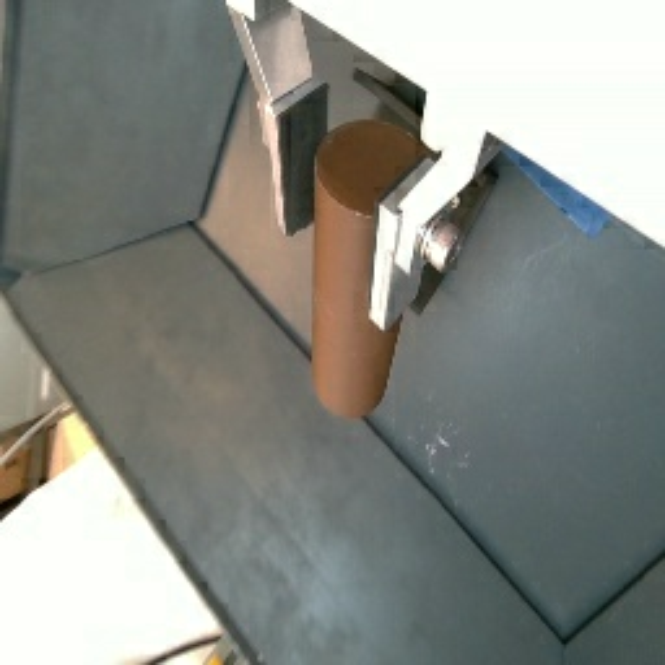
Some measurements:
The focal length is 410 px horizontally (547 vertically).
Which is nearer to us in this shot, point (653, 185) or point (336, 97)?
Point (653, 185), I think.

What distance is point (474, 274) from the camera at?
That's 36.8cm.

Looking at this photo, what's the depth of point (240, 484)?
Close to 42.5cm.

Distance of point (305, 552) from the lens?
I'd say 40.6cm.

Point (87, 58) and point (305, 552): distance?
My estimate is 43.5cm.

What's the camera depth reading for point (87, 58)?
Point (87, 58) sits about 40.7cm away.

